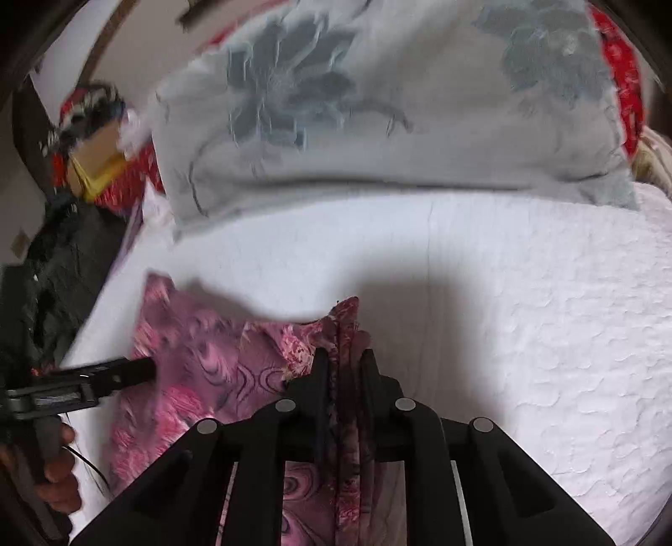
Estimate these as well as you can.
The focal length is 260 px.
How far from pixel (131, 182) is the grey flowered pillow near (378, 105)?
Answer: 78.5 centimetres
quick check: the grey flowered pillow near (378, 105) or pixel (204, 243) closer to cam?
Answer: the grey flowered pillow near (378, 105)
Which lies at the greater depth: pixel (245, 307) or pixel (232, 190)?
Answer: pixel (232, 190)
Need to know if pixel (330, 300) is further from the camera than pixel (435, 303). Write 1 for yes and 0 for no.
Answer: 1
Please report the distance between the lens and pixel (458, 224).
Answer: 18.9 centimetres
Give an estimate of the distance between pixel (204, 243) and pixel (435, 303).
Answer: 30.9 centimetres
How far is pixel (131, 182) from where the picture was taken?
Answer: 55.1 centimetres
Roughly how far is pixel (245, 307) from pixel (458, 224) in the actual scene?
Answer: 19.1 centimetres
